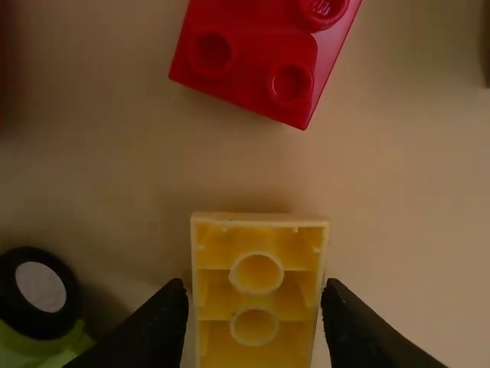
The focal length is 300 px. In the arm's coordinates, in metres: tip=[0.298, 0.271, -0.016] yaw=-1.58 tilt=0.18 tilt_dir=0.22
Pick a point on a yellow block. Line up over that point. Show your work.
Yellow block: pixel (256, 294)
Going straight down, the gripper lands at: (253, 295)
Gap right in the picture: about 0.002 m
Gap up in the picture: about 0.008 m
Picture right, in the arm's axes = (cos(yaw), sin(yaw)) = (cos(-1.58), sin(-1.58)) = (-0.009, -1.000)
Picture up, in the arm's axes = (-sin(yaw), cos(yaw)) = (1.000, -0.009)
Move = gap right * picture right + gap up * picture up = 0.002 * (-0.009, -1.000) + 0.008 * (1.000, -0.009) = (0.008, -0.002) m
New position = tip + move = (0.298, 0.271) + (0.008, -0.002) = (0.306, 0.269) m
Distance to move = sqrt(0.008^2 + (-0.002)^2) = 0.008 m
Lined up to begin with (within 0.02 m)? 0.008 < 0.02, so yes
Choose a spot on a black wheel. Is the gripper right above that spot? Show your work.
Black wheel: pixel (42, 291)
Going straight down, the gripper lands at: (253, 295)
Gap right in the picture: about -0.057 m
Gap up in the picture: about 0.010 m
Picture right, in the arm's axes = (cos(yaw), sin(yaw)) = (cos(-1.58), sin(-1.58)) = (-0.009, -1.000)
Picture up, in the arm's axes = (-sin(yaw), cos(yaw)) = (1.000, -0.009)
Move = gap right * picture right + gap up * picture up = -0.057 * (-0.009, -1.000) + 0.010 * (1.000, -0.009) = (0.011, 0.057) m
New position = tip + move = (0.298, 0.271) + (0.011, 0.057) = (0.309, 0.328) m
Distance to move = sqrt(0.011^2 + 0.057^2) = 0.058 m
Lined up (within 0.02 m)? 0.058 >= 0.02, so no
